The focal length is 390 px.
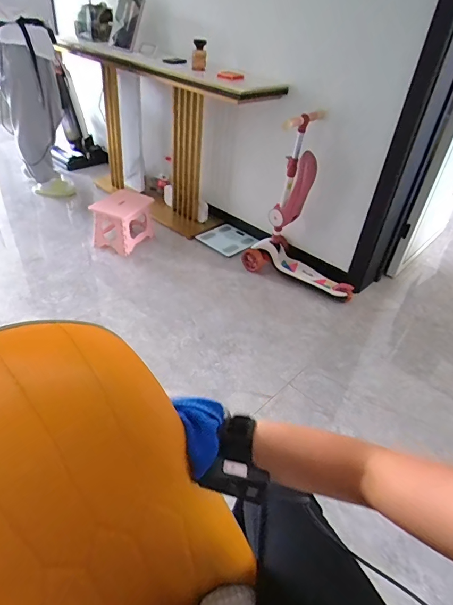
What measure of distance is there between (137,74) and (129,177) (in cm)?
58.6

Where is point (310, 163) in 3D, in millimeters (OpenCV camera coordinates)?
(350, -578, 1648)

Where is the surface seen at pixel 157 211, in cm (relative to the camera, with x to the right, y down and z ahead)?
(-43.7, -57.1, 248.8)

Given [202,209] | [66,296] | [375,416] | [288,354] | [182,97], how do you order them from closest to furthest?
1. [375,416]
2. [288,354]
3. [66,296]
4. [182,97]
5. [202,209]

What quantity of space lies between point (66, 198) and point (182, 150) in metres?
0.830

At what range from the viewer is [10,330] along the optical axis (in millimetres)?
291

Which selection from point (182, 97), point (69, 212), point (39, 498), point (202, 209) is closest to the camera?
point (39, 498)

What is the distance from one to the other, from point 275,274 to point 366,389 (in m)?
0.703

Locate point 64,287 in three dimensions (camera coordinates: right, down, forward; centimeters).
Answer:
(-71.7, -6.5, 174.3)

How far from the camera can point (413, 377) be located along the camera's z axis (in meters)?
1.471

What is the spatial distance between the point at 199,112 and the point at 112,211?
0.670 metres

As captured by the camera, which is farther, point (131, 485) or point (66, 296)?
point (66, 296)

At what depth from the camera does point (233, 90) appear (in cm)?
184.2

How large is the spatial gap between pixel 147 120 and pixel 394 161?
1.422 m

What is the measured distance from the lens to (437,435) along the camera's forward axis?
51.45 inches

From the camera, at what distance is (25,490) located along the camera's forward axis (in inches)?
11.69

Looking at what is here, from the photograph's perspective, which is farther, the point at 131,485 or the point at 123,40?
the point at 123,40

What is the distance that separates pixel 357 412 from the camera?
4.494ft

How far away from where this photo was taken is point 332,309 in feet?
5.929

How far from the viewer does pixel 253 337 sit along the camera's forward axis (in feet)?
5.093

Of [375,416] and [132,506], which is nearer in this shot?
[132,506]

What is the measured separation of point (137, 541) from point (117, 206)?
1757 millimetres

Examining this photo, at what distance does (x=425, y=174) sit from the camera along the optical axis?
1.782 meters
